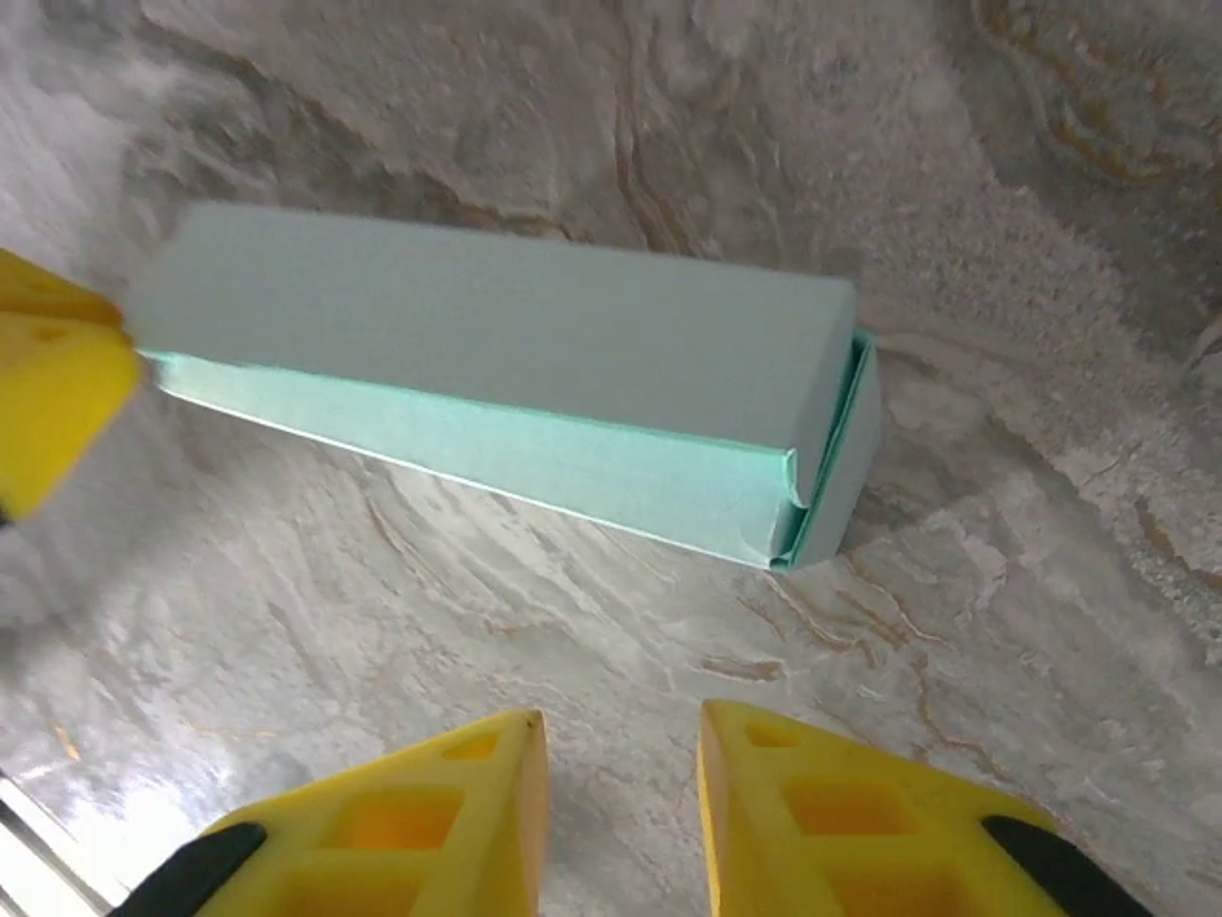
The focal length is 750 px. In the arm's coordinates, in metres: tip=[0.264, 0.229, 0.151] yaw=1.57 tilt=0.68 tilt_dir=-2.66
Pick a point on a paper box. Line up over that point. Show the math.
Paper box: at (673, 400)
Going straight down, the gripper lands at: (782, 643)
Gap right in the image ≈ 0.003 m
Gap up in the image ≈ 0.047 m
Image right, in the arm's axes = (cos(yaw), sin(yaw)) = (cos(1.57), sin(1.57)) = (0.001, 1.000)
Image up, in the arm's axes = (-sin(yaw), cos(yaw)) = (-1.000, 0.001)
Move = gap right × image right + gap up × image up = 0.003 × (0.001, 1.000) + 0.047 × (-1.000, 0.001) = (-0.047, 0.003) m
Goal = tip + move = (0.264, 0.229) + (-0.047, 0.003) = (0.217, 0.232) m
Length of the move = √((-0.047)² + 0.003²) = 0.047 m
Lined up already (within 0.02 m)? 0.047 ≥ 0.02, so no
